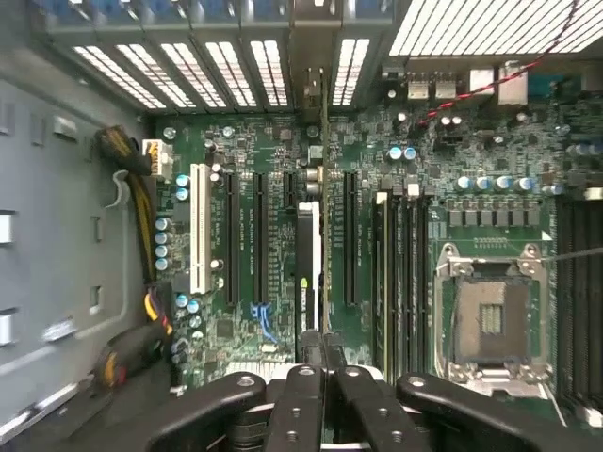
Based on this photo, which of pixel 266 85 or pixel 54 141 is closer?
pixel 54 141

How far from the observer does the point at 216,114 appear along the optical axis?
25.9cm

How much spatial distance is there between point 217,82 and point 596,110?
253 millimetres

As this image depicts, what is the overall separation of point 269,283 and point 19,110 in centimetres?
16.6

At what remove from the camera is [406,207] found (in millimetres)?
249

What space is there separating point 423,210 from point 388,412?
7.15 inches

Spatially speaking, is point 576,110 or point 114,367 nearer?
point 114,367

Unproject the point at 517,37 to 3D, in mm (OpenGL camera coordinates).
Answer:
(117, 105, -198)

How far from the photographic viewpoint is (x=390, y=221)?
24.9 centimetres

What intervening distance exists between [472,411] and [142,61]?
0.195 metres

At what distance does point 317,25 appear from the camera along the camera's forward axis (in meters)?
0.149

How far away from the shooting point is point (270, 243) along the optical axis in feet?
0.841

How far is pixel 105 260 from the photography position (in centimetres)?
21.1

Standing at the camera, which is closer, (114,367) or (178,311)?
(114,367)

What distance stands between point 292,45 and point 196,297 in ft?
0.564

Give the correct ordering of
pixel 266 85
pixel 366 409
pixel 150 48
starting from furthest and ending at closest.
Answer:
pixel 266 85 > pixel 150 48 > pixel 366 409

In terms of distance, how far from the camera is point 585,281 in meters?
0.248

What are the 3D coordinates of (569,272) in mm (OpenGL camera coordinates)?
(182, -28, -249)

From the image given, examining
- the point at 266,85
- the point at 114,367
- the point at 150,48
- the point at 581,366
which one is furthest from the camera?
the point at 581,366

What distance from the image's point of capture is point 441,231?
252mm

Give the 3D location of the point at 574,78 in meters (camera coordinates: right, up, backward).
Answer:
(0.175, 0.097, -0.234)

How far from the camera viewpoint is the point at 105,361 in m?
0.190

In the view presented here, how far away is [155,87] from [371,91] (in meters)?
0.134
